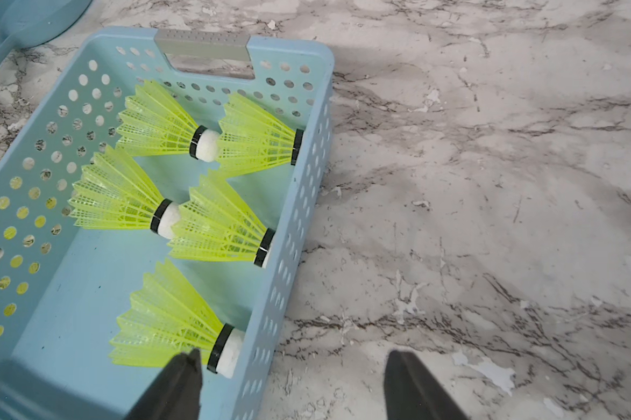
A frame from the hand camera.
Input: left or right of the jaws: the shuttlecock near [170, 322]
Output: left
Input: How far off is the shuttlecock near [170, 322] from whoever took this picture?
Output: about 21.4 cm
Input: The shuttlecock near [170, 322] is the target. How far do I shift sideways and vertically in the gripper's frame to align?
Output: left by 6.8 cm, down by 8.3 cm
